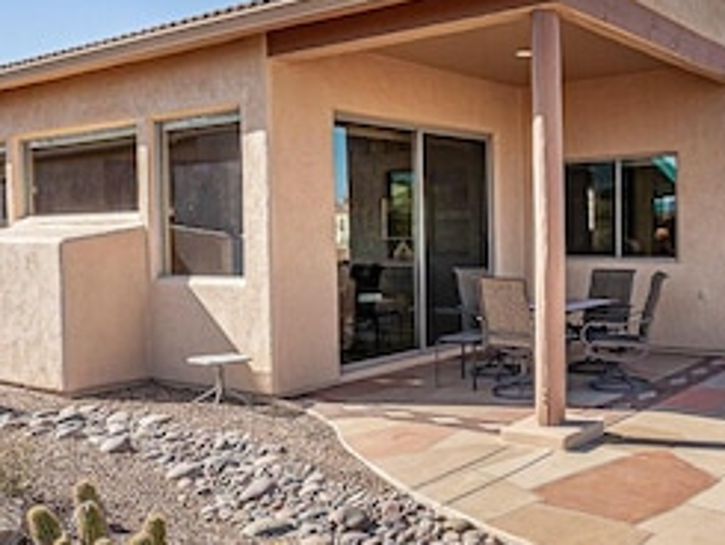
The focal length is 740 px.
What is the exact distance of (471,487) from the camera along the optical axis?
195 inches

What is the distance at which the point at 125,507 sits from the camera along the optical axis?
5.28m

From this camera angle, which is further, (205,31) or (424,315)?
(424,315)

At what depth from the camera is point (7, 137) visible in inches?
417

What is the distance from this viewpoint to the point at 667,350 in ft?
28.2

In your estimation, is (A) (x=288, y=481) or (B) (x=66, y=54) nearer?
(A) (x=288, y=481)

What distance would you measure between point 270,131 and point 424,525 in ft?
13.6

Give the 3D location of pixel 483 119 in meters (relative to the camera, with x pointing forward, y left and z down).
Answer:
(9.14, -1.56, -1.95)

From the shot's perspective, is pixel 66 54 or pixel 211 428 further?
pixel 66 54

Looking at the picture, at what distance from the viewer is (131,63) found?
871 centimetres

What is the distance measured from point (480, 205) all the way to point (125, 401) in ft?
14.2

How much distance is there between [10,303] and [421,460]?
5.53 meters

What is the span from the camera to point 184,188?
8544 millimetres

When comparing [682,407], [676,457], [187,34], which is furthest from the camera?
[187,34]

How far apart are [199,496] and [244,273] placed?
2853 millimetres

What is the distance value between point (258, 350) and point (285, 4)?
10.7ft

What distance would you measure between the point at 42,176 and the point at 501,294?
6148 millimetres

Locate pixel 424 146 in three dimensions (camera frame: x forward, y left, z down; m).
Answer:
(8.72, -0.79, -1.51)

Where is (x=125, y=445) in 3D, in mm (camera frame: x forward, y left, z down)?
(6540, 1628, 1252)

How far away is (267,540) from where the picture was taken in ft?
15.2

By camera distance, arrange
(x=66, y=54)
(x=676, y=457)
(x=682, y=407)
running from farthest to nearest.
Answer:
(x=66, y=54)
(x=682, y=407)
(x=676, y=457)

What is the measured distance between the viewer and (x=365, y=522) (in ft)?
15.1

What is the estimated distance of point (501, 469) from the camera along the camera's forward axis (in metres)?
5.20
